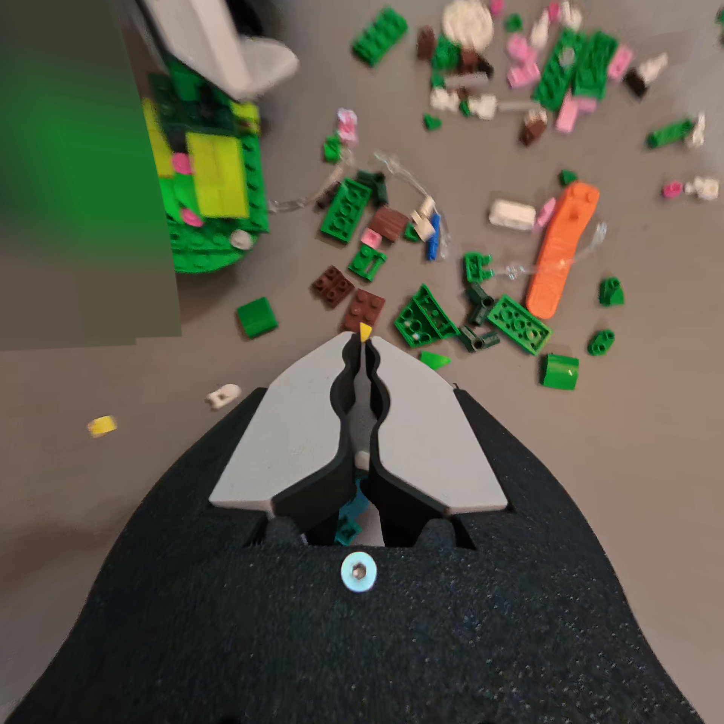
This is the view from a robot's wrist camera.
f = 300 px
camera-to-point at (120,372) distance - 16 cm
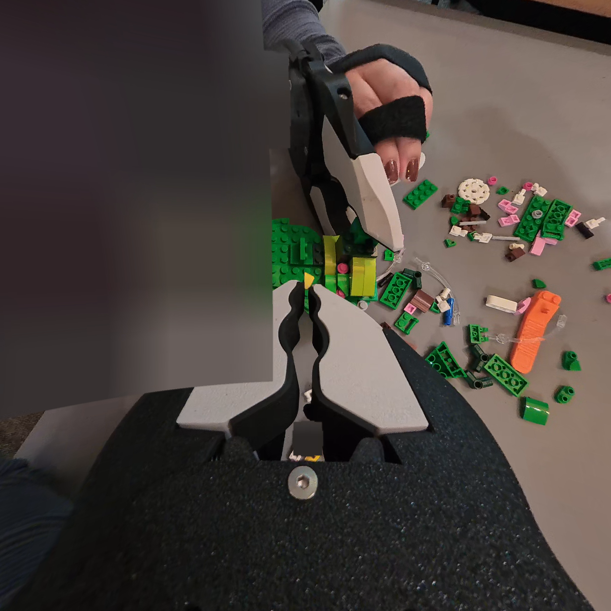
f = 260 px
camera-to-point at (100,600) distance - 4 cm
